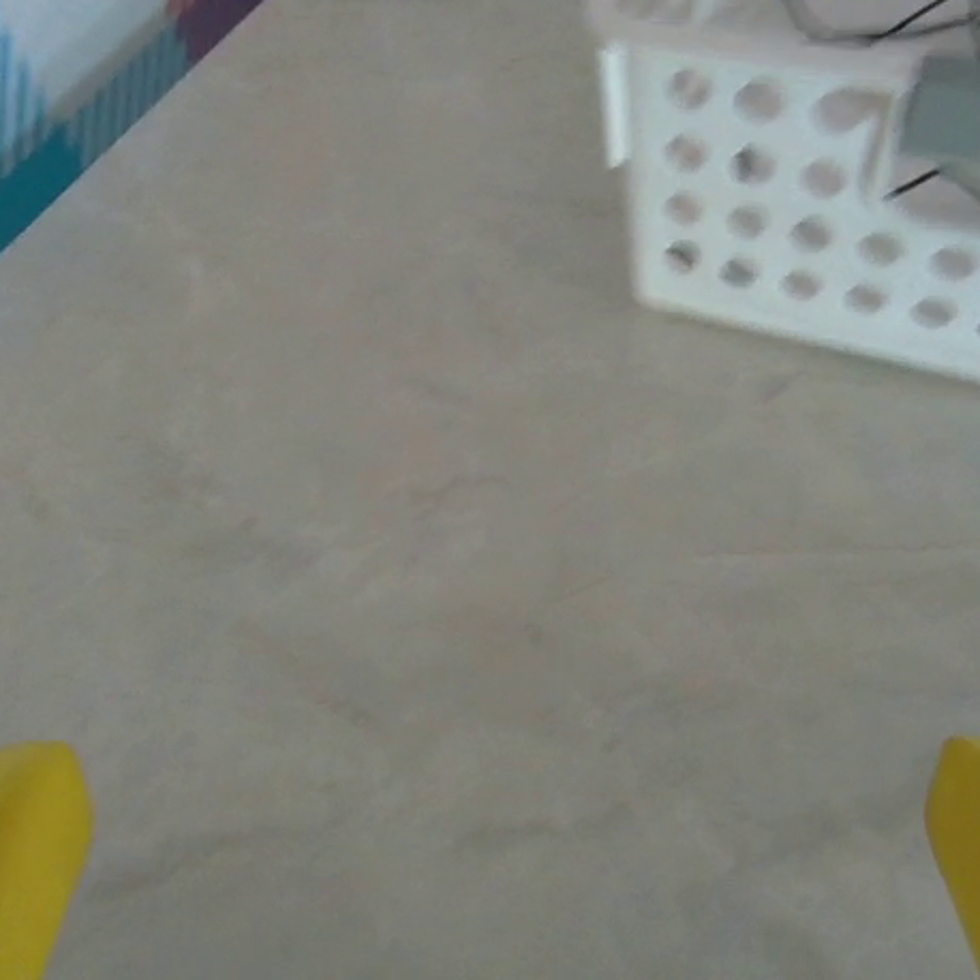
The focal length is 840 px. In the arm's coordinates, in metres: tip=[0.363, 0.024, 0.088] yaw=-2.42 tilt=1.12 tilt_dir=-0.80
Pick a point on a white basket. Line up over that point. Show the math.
White basket: pixel (752, 129)
Going straight down, the gripper lands at: (540, 910)
Gap right in the image: about 0.049 m
Gap up in the image: about 0.124 m
Image right, in the arm's axes = (cos(yaw), sin(yaw)) = (cos(-2.42), sin(-2.42)) = (-0.751, -0.661)
Image up, in the arm's axes = (-sin(yaw), cos(yaw)) = (0.661, -0.751)
Move = gap right * image right + gap up * image up = 0.049 * (-0.751, -0.661) + 0.124 * (0.661, -0.751) = (0.045, -0.126) m
Goal = tip + move = (0.363, 0.024) + (0.045, -0.126) = (0.408, -0.102) m
Length of the move = sqrt(0.045^2 + (-0.126)^2) = 0.134 m
Lined up before moving (within 0.02 m)? 0.134 >= 0.02, so no
